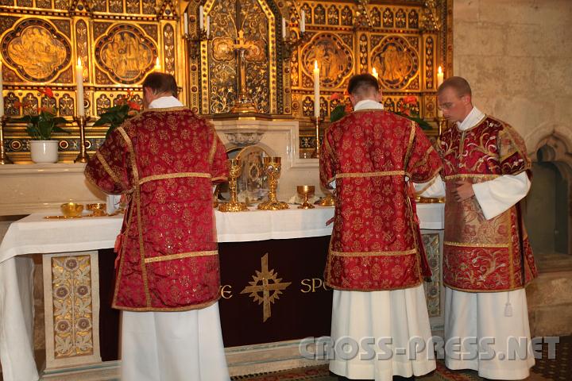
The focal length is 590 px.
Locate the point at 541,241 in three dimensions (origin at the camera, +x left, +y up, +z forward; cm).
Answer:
(-323, -65, 743)

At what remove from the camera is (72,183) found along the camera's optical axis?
5.27 metres

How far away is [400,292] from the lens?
13.3 feet

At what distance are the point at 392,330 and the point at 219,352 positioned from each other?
47.1 inches

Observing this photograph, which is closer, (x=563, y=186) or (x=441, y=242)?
(x=441, y=242)

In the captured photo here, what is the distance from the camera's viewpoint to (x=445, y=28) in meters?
6.64

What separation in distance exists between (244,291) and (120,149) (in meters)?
1.47

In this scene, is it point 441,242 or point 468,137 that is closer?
point 468,137

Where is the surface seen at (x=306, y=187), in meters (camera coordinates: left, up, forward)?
(-0.16, 0.02, 4.58)

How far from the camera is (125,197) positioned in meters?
3.88

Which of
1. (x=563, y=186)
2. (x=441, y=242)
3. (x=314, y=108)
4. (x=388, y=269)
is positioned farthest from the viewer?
(x=563, y=186)

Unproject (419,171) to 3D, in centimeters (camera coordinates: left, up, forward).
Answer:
(-90, 13, 398)

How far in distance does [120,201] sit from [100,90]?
6.80ft

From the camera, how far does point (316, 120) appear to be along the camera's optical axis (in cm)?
565

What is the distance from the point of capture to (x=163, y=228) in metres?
3.56

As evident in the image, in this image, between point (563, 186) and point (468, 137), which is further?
point (563, 186)

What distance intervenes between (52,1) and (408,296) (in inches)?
165

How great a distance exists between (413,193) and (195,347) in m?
1.86

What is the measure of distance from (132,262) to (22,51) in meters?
2.92

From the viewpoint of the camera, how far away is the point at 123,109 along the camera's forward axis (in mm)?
5137

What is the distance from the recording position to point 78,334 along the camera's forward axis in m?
4.12

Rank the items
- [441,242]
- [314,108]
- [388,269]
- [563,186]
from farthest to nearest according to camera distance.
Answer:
[563,186] → [314,108] → [441,242] → [388,269]

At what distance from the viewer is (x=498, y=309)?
4.25m
